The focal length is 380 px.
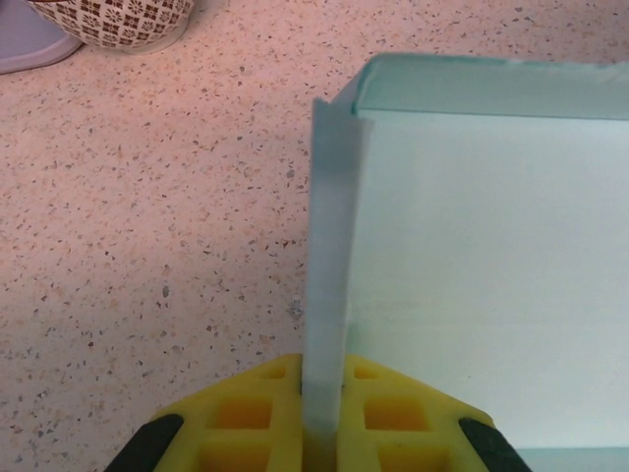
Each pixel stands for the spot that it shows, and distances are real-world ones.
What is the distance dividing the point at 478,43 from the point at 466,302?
18.7cm

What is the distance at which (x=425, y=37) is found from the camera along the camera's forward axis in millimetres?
227

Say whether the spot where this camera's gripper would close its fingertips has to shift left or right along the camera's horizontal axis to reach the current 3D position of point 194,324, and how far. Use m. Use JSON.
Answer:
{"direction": "left", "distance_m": 0.057}

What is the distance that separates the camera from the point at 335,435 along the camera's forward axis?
61 mm

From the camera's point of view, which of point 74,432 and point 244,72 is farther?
point 244,72

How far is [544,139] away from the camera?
0.085 meters

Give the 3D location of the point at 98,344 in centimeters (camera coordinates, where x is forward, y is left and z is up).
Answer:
(17.7, 10.1, -5.1)

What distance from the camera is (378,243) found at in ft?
0.303

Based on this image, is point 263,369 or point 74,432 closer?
point 263,369

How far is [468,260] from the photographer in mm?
94

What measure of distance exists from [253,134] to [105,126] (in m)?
0.094

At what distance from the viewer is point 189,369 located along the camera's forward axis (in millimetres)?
168

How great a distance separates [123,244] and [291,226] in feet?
0.289

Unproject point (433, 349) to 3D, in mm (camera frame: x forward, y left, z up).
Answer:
(101, -32, -30)

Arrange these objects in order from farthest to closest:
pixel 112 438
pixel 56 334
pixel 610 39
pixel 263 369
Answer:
pixel 610 39 > pixel 56 334 > pixel 112 438 > pixel 263 369

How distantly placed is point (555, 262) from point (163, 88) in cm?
23.1

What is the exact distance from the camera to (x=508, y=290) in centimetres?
9.6

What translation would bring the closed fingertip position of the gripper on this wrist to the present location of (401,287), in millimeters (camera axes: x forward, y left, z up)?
(2, -20, 21)

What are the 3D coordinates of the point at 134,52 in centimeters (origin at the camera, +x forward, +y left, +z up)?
(24.7, 11.7, 11.9)

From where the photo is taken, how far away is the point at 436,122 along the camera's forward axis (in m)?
0.083

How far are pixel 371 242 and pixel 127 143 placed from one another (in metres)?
0.188

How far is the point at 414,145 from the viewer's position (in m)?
0.086

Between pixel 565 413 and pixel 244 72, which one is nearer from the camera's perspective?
pixel 565 413

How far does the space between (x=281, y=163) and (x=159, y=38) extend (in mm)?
118

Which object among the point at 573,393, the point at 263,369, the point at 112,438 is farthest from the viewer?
the point at 112,438

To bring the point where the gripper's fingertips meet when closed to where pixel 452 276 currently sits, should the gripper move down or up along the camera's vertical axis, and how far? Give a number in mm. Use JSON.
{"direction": "up", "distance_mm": 24}

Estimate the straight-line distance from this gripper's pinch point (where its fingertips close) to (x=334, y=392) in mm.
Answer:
37
